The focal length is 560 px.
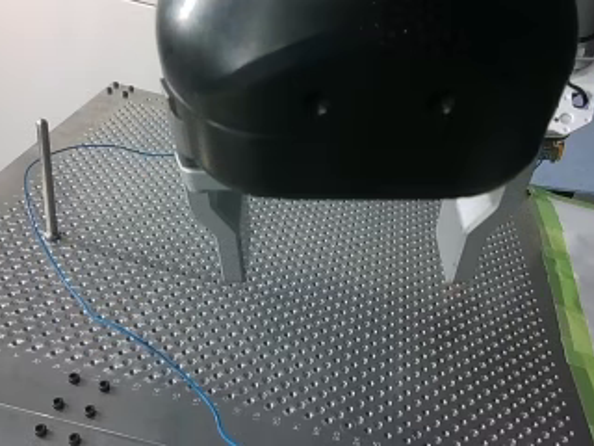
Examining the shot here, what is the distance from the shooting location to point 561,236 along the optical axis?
3.091 ft

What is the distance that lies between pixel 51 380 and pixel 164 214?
0.986 ft

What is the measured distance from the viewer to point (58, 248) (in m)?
0.688

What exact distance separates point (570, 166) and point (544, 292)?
431 millimetres

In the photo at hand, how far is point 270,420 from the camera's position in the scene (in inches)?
21.31

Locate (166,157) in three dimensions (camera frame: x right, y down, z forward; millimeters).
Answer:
(-210, -105, 912)

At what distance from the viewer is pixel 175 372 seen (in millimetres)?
568

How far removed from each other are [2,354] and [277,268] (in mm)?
325

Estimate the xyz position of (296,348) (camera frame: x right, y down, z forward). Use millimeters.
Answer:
(-1, 140, 625)

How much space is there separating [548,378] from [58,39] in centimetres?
145.2

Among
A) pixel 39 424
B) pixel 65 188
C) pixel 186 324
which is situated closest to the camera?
pixel 39 424

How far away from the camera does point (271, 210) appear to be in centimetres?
84.0

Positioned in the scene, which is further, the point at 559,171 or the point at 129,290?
the point at 559,171

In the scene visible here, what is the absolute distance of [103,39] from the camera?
1.521 m

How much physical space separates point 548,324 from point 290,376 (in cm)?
37.4

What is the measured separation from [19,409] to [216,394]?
17.5 centimetres

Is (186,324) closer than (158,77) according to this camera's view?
Yes

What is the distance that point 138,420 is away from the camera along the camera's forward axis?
0.515 meters

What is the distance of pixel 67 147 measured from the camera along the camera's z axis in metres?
0.878

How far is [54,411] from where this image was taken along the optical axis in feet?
1.666

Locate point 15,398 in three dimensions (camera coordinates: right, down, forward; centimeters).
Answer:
(-25.4, 15.9, 51.2)

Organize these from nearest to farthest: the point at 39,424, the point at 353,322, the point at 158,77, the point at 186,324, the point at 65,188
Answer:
the point at 39,424 → the point at 186,324 → the point at 353,322 → the point at 65,188 → the point at 158,77

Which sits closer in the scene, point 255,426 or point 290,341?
point 255,426
